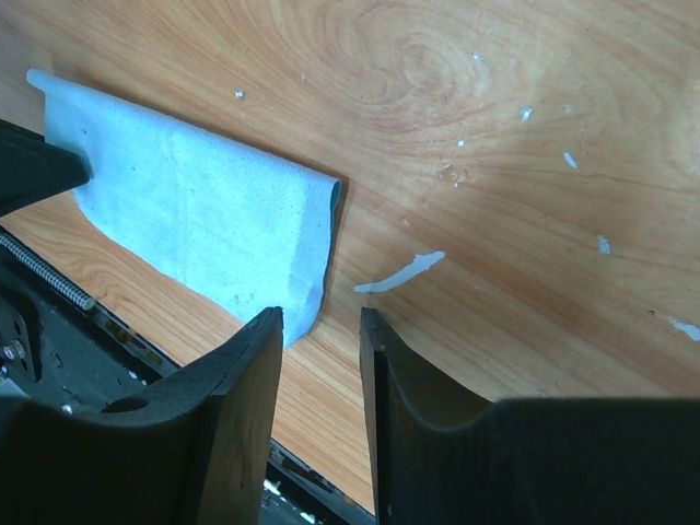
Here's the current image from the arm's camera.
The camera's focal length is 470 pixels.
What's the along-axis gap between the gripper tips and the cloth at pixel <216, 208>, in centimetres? ~4.0 centimetres.
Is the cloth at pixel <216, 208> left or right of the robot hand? Left.
